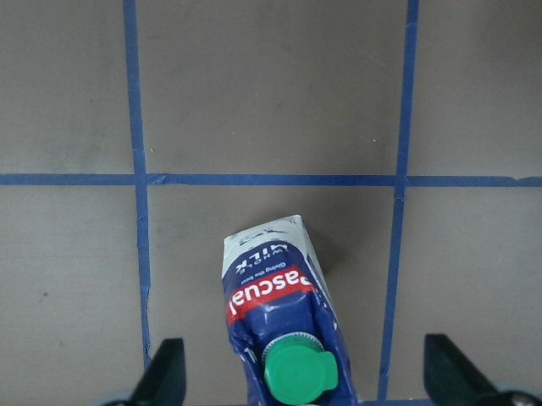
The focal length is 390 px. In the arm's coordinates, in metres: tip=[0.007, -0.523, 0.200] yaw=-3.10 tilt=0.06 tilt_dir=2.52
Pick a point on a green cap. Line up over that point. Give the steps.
Green cap: at (296, 372)
Going straight down, the gripper lands at: (292, 306)
Offset right in the picture: about 0.000 m
Offset up in the picture: about -0.026 m
Picture right, in the arm's axes = (cos(yaw), sin(yaw)) = (cos(-3.10), sin(-3.10)) = (-0.999, -0.042)
Picture up, in the arm's axes = (-sin(yaw), cos(yaw)) = (0.042, -0.999)
Move = offset right * picture right + offset up * picture up = 0.000 * (-0.999, -0.042) + (-0.026) * (0.042, -0.999) = (-0.001, 0.026) m
New position = tip + move = (0.007, -0.523) + (-0.001, 0.026) = (0.006, -0.497) m
Distance to move = sqrt((-0.001)^2 + 0.026^2) = 0.026 m
Lined up already (within 0.02 m)? 0.026 >= 0.02, so no
